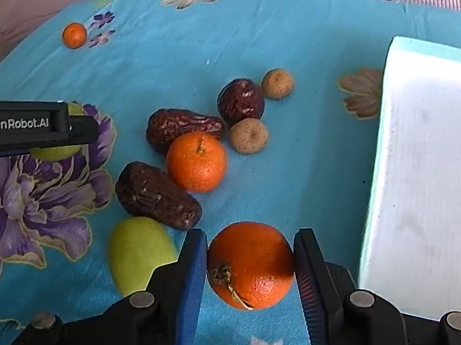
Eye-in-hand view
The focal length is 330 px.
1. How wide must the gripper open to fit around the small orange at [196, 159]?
3.8 centimetres.
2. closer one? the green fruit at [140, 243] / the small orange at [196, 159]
The green fruit.
